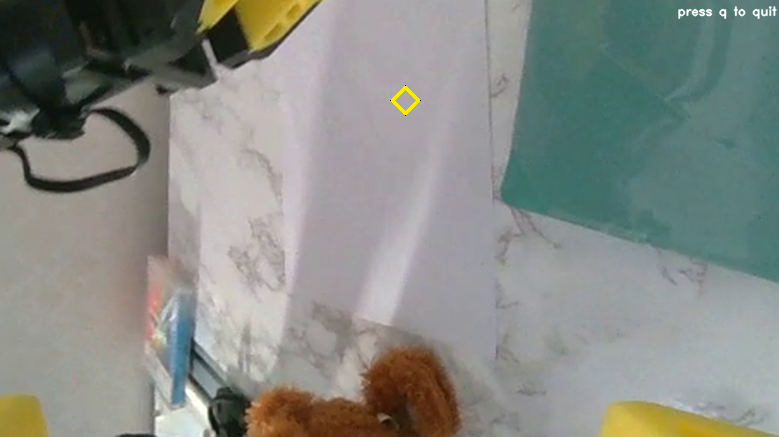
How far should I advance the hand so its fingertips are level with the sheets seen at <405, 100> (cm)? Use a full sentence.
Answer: Looking down the gripper's axis, the fingertips are behind the sheets seen at <405, 100> by 28.6 centimeters.
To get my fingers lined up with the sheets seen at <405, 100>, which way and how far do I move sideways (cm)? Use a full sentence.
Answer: The left/right displacement of the sheets seen at <405, 100> relative to the tool tip is 4.4 centimeters to the right.
